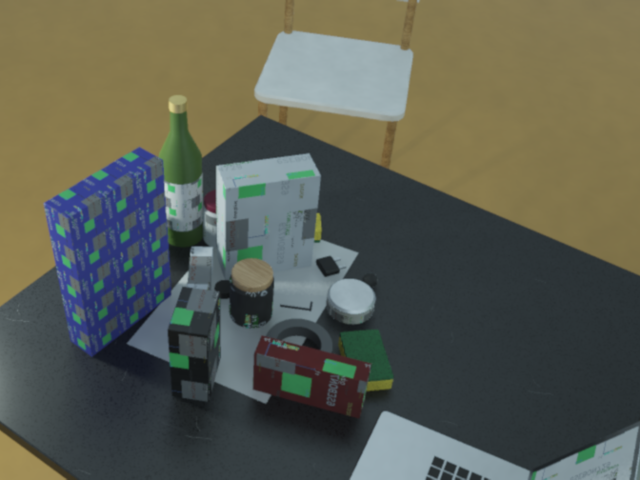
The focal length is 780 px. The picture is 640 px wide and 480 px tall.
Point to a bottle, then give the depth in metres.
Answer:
(182,178), 1.368 metres

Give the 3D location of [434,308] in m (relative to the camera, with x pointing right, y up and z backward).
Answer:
(0.206, -0.122, -1.412)

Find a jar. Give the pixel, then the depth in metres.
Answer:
(251, 293), 1.278 metres

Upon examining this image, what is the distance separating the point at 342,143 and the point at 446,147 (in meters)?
0.39

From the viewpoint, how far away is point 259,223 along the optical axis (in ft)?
4.43

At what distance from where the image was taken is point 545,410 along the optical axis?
126.2 cm

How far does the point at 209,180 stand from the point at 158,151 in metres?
1.20

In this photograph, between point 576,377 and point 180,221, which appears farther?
point 180,221

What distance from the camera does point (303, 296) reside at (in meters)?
1.41

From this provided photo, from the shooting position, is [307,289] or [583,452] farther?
[307,289]

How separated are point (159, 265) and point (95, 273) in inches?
5.93

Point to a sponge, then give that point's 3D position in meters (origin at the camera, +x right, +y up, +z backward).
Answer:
(370, 352), at (0.082, -0.184, -1.281)

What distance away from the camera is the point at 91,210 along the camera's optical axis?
109.8 centimetres

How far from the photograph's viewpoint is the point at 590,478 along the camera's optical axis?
3.345 ft

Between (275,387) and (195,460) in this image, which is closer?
(195,460)

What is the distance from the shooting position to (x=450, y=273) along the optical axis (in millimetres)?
1482

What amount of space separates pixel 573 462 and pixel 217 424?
0.51m

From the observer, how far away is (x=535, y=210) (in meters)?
2.69

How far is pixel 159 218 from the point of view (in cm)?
124.4

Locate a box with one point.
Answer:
(267, 212)

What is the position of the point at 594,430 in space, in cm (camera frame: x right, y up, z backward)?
(42.9, -29.9, -124.2)
